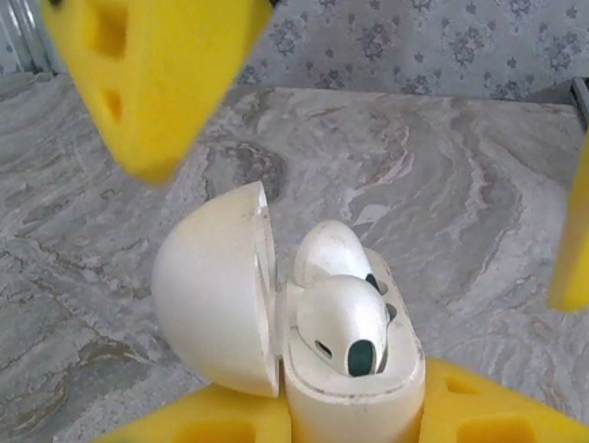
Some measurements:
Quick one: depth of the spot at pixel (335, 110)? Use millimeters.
585
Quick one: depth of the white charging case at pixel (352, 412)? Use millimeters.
68
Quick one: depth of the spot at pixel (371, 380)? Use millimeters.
70
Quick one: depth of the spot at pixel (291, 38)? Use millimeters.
684
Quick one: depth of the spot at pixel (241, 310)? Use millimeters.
67
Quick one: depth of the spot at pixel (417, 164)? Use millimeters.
492
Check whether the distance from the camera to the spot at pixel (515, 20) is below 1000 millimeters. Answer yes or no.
Yes
